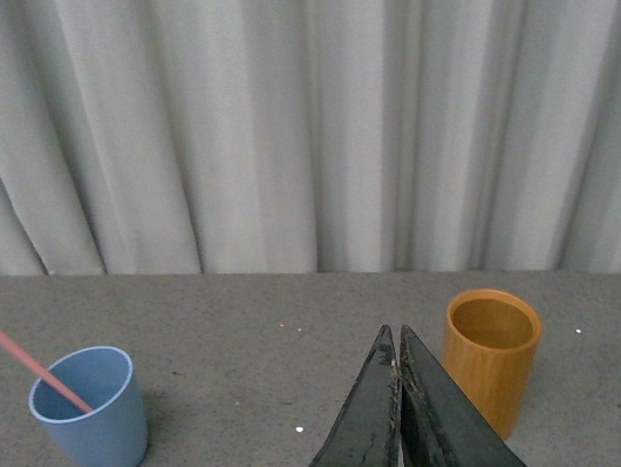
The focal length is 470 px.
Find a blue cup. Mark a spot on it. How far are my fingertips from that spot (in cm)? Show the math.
Where the fingertips would meet: pixel (381, 336), depth ≈ 10.0 cm
Blue cup: pixel (103, 440), depth ≈ 37.6 cm
Ahead = object depth - fingertip depth = 37.6 - 10.0 = 27.6 cm
Right of the fingertips ≈ -20.4 cm
Down from the fingertips ≈ 14.7 cm
Distance = sqrt(ahead^2 + right^2 + down^2) = sqrt(27.6^2 + (-20.4)^2 + 14.7^2) = 37.3 cm
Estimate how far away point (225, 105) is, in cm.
55.6
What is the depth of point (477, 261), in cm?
71.7
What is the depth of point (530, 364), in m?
0.398
